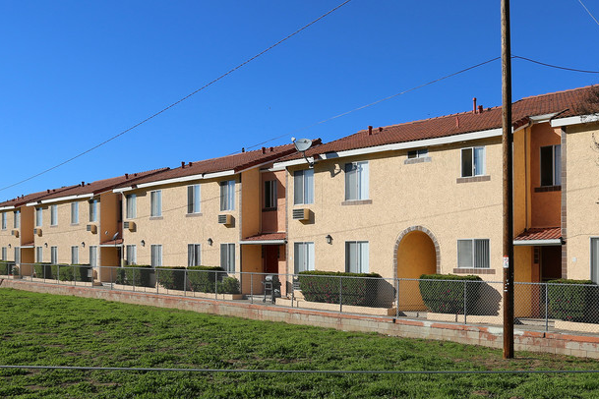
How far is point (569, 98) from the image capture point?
20196mm

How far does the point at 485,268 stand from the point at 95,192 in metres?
27.2

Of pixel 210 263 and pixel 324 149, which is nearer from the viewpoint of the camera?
pixel 324 149

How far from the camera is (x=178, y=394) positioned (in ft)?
29.4

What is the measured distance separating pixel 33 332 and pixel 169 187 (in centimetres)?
1717

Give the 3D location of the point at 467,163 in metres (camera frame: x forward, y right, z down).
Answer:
(19.57, 5.47, -1.16)

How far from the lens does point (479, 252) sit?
19.0 m

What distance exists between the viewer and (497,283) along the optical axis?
18.2 m

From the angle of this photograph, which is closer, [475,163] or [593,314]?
[593,314]

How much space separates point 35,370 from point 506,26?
11.6 meters

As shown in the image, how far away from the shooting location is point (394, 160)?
21596 mm

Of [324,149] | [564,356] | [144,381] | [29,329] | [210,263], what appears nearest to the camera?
[144,381]

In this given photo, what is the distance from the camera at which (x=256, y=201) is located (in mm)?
28521

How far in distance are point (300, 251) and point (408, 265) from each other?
17.2 feet

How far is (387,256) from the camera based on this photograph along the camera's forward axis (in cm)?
2155

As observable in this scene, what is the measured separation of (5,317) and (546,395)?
662 inches

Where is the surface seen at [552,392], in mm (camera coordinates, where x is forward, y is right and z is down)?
(9317, 3952, 3022)

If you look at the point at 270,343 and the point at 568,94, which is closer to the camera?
the point at 270,343

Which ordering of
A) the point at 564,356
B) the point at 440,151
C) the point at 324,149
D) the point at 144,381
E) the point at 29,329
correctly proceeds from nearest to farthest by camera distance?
the point at 144,381, the point at 564,356, the point at 29,329, the point at 440,151, the point at 324,149

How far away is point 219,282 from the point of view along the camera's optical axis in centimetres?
2636

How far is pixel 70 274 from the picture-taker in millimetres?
36860

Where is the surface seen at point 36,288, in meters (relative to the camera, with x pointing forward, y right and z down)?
(35.55, -14.89, 5.08)

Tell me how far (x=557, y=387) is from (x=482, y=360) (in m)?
3.02
